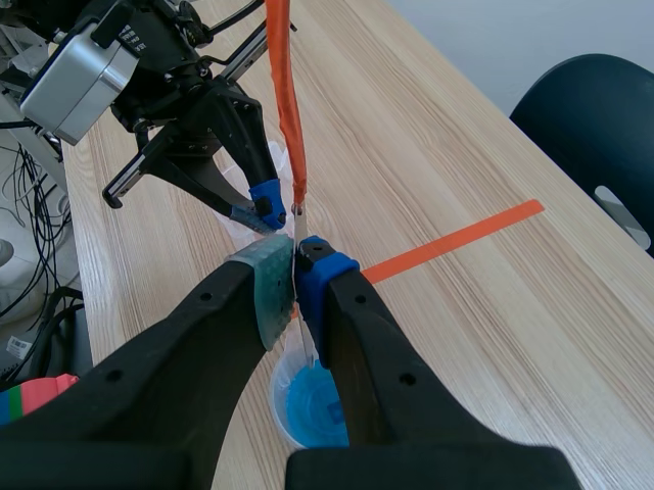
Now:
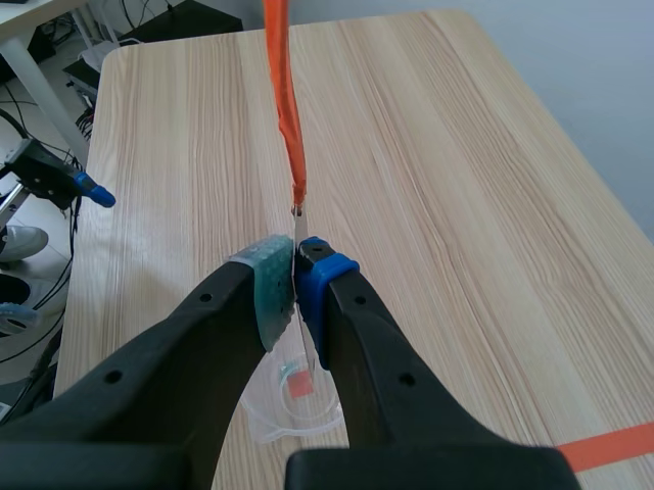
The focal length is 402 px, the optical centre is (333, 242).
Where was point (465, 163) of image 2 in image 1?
[362, 79]
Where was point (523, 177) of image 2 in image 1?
[406, 81]
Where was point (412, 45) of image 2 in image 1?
[309, 0]
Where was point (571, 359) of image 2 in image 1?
[450, 188]
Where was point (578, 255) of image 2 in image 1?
[450, 125]
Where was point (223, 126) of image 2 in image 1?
hidden
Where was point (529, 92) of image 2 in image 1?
[406, 22]
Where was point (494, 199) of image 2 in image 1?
[386, 99]
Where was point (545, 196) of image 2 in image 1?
[423, 91]
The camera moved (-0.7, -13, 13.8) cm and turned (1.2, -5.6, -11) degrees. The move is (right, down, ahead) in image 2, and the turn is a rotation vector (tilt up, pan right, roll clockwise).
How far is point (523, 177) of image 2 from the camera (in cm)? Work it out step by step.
Same point in image 1: (406, 81)
Lens distortion: small
With the camera's turn undone = (406, 81) rotated by (-1.2, 5.6, 11) degrees = (476, 107)
Disparity in y = 107 − 177 = -70 px
Pixels from centre = 107 − 242 = -135 px
Depth = (focal length × move down − pixels from centre × move ahead) ÷ disparity = (402 × (-13) − (-135) × 13.8) ÷ (-70) = (-5226 − (-1863)) ÷ (-70) = -3363 ÷ (-70) = 48.0 cm
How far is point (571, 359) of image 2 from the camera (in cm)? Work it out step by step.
Same point in image 1: (450, 188)
Lens distortion: small
With the camera's turn undone = (450, 188) rotated by (-1.2, 5.6, 11) degrees = (501, 223)
Disparity in y = 223 − 359 = -136 px
Pixels from centre = 223 − 242 = -19 px
Depth = (focal length × move down − pixels from centre × move ahead) ÷ disparity = (402 × (-13) − (-19) × 13.8) ÷ (-136) = (-5226 − (-262.2)) ÷ (-136) = -4963.8 ÷ (-136) = 36.5 cm
